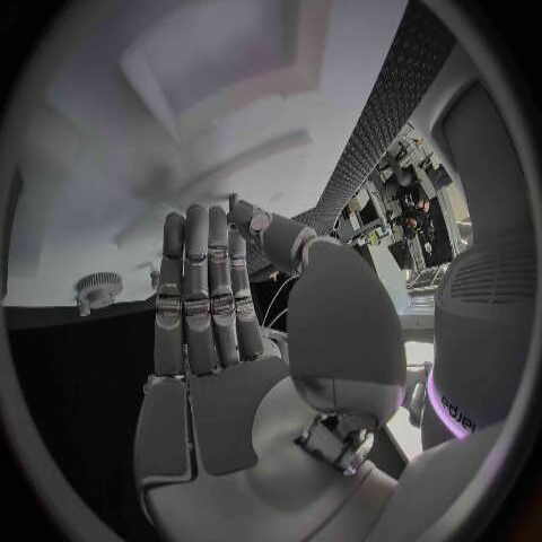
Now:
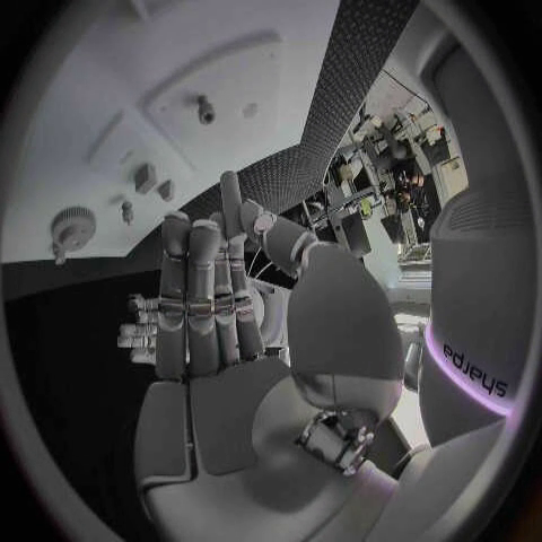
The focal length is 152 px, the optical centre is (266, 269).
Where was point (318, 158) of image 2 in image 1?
[331, 213]
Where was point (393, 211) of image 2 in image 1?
[400, 237]
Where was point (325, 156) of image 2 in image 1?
[338, 210]
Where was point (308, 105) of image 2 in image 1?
[328, 181]
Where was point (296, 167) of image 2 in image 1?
[310, 222]
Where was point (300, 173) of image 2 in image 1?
[314, 225]
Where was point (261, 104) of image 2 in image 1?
[286, 189]
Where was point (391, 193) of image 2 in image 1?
[398, 220]
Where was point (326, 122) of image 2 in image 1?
[342, 187]
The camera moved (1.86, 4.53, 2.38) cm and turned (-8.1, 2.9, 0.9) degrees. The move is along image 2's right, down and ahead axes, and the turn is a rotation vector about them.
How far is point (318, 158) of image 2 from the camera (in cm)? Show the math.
Match in image 1: (331, 213)
Lens distortion: too large to triangulate
Depth: about 30.8 cm
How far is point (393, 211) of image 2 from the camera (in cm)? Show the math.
Match in image 1: (400, 237)
Lens distortion: too large to triangulate
Depth: about 204.2 cm
